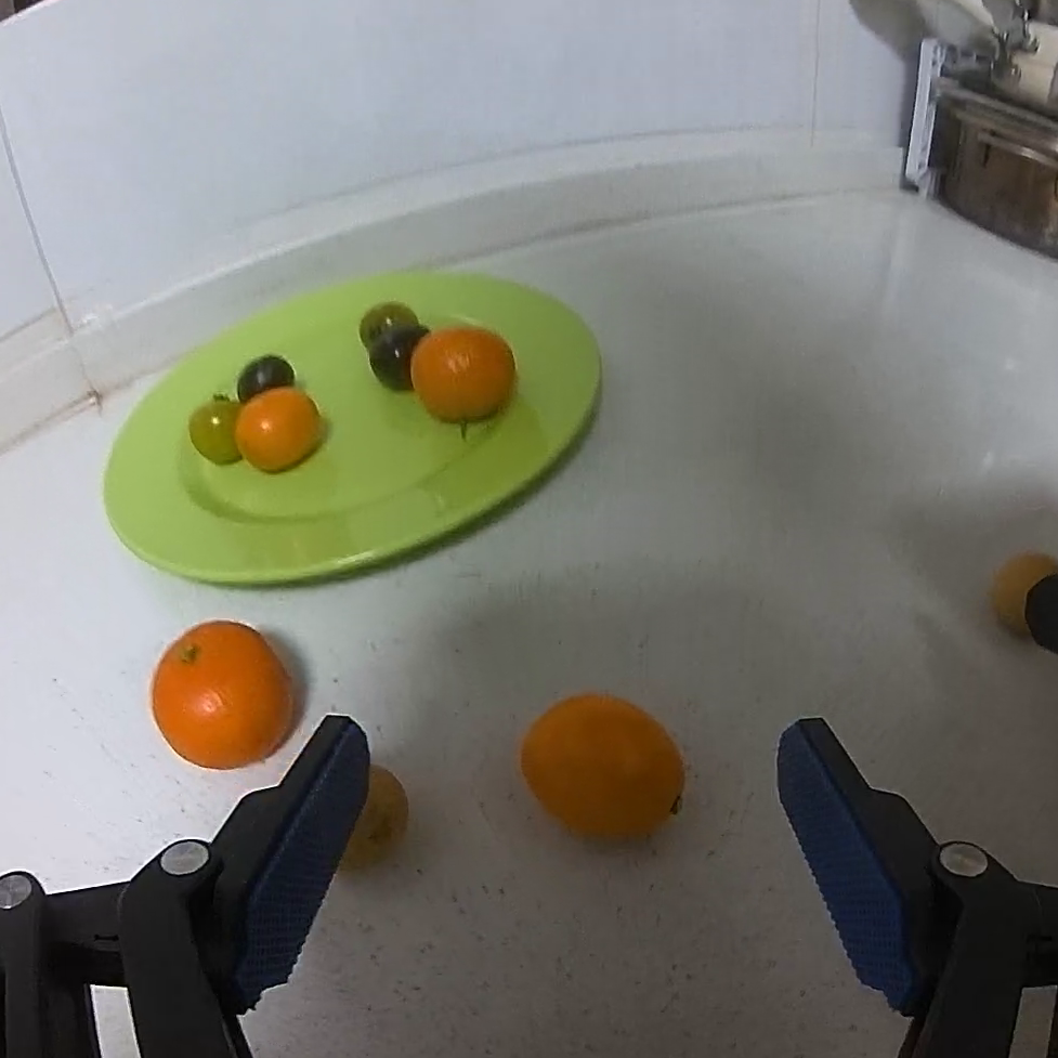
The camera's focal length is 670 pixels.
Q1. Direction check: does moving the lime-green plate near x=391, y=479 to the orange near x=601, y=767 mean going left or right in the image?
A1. right

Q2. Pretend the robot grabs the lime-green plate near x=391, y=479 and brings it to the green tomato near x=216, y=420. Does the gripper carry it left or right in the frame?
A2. left

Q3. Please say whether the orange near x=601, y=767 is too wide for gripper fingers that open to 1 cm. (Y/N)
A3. Y

